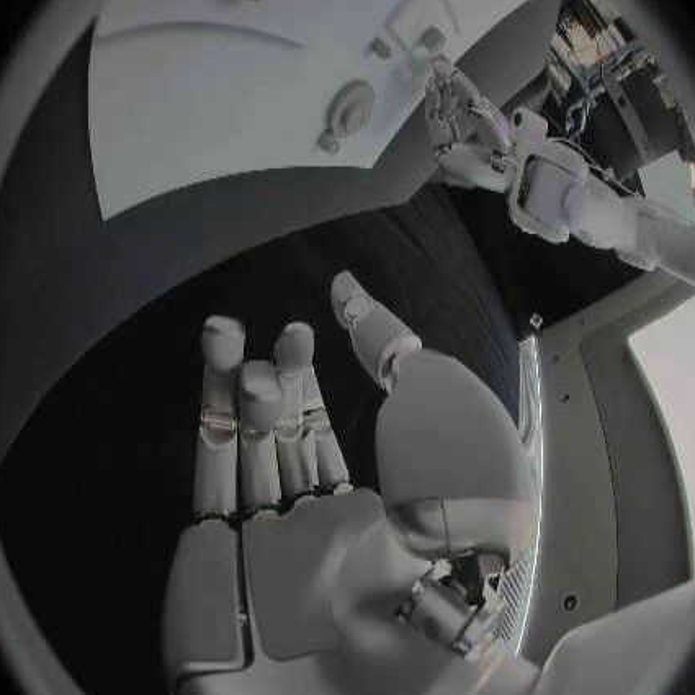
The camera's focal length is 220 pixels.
In the comparison between the surface at (190, 251) and the surface at (208, 195), the closer to the camera is the surface at (208, 195).
The z-distance from the camera to the surface at (373, 120) is 244 millimeters.
The surface at (344, 164) appears at a camera distance of 300 millimeters.
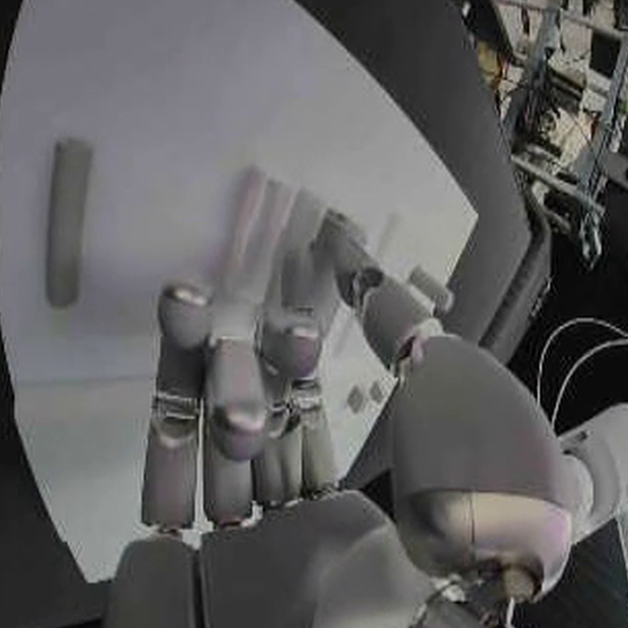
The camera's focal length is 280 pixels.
In the comparison between the surface at (206, 259) and the surface at (232, 130), the closer to the camera is the surface at (232, 130).
The z-distance from the camera to the surface at (366, 157) is 156 millimeters.
The surface at (503, 202) appears at a camera distance of 322 millimeters.
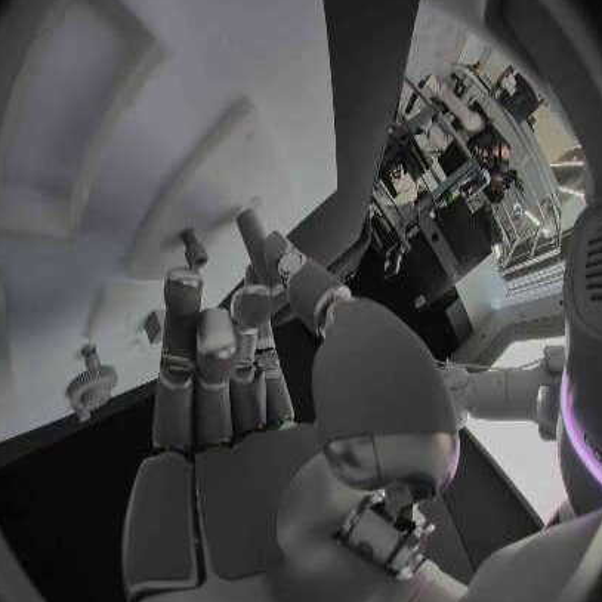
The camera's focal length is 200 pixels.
In the comparison between the surface at (256, 195) and the surface at (256, 101), the closer to the camera is the surface at (256, 101).
The z-distance from the camera to the surface at (144, 181) is 71 millimeters.
The surface at (342, 210) appears at a camera distance of 315 millimeters.
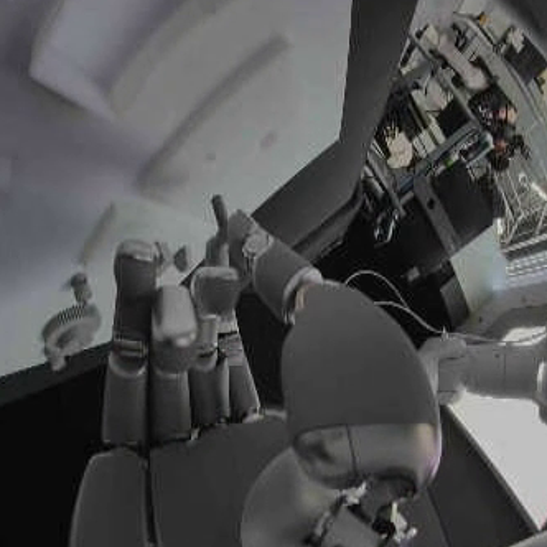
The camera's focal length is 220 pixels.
In the comparison between the surface at (191, 88) and the surface at (83, 275), the closer to the camera is the surface at (191, 88).
The z-distance from the camera to the surface at (391, 219) is 953 millimeters.
The surface at (96, 168) appears at a camera distance of 86 millimeters.
